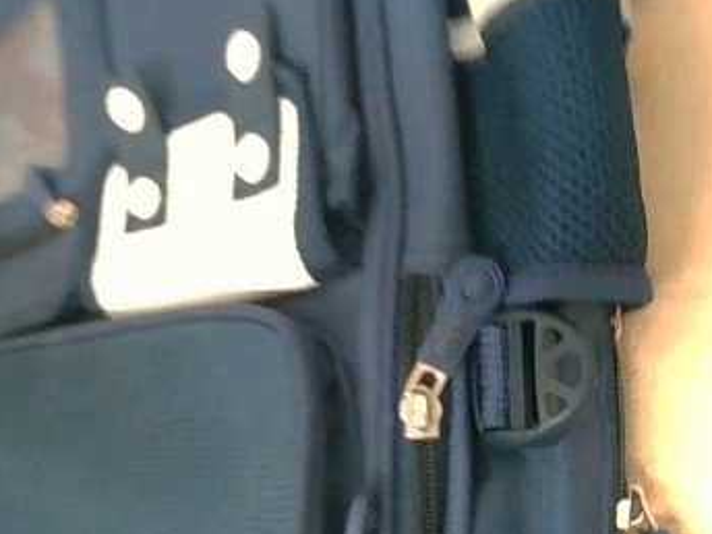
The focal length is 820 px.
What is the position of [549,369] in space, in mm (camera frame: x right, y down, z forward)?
(44, 23, 187)

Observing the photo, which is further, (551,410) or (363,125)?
(363,125)

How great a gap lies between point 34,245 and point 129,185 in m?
0.069

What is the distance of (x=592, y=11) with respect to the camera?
0.193 meters

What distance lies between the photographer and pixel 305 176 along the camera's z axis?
232 mm

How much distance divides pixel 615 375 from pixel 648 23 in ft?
0.338

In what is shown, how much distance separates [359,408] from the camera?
214 millimetres

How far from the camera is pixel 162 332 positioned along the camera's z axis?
25.7 centimetres

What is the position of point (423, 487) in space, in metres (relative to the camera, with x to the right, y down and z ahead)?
(0.017, 0.055, 0.201)

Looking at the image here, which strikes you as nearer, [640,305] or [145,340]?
[640,305]

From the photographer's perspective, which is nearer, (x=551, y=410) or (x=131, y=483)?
(x=551, y=410)

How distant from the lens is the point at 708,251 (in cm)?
21.1

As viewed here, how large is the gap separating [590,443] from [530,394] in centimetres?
1.9

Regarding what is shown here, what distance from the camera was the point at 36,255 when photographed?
1.094 ft

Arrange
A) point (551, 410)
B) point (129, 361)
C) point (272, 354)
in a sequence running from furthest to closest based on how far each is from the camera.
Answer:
point (129, 361)
point (272, 354)
point (551, 410)

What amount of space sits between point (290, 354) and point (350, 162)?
5.5 cm

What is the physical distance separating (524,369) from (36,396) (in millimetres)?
198

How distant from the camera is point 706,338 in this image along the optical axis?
20.7cm

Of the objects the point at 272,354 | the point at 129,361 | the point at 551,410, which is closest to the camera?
the point at 551,410

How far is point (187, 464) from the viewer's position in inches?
9.29

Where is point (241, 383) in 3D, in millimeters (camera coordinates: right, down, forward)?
(-32, 33, 228)

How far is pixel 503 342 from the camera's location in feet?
0.641

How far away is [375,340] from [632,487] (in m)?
0.074
